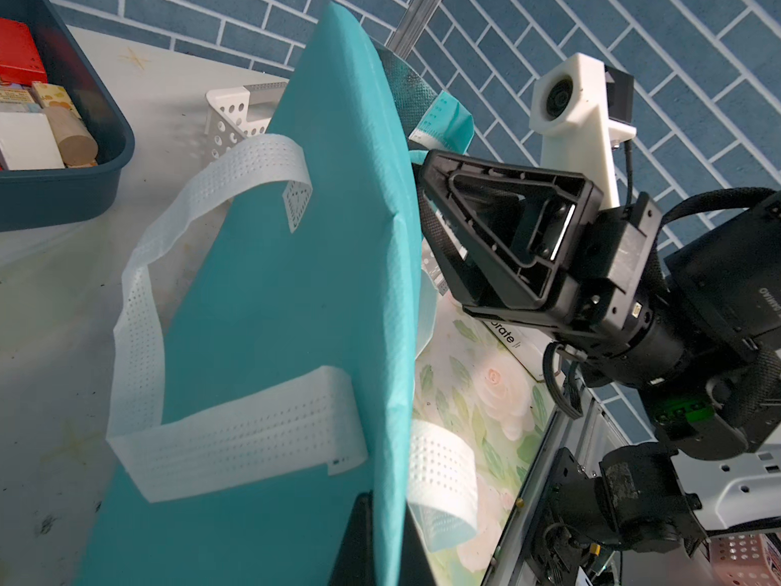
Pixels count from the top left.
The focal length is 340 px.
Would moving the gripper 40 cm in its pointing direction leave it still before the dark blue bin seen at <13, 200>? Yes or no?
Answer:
no
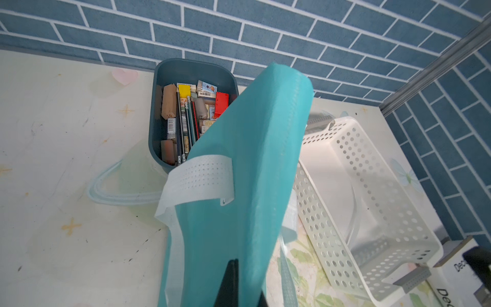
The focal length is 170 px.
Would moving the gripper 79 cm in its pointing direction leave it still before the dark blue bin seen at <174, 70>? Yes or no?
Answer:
no
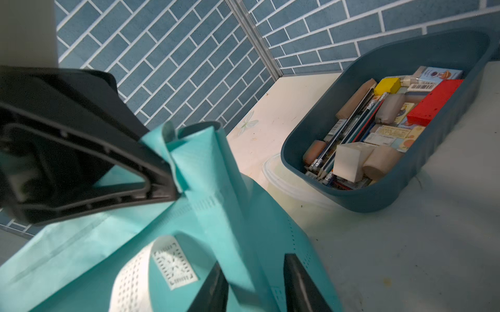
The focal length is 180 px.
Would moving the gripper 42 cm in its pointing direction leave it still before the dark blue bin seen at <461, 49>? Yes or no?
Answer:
no
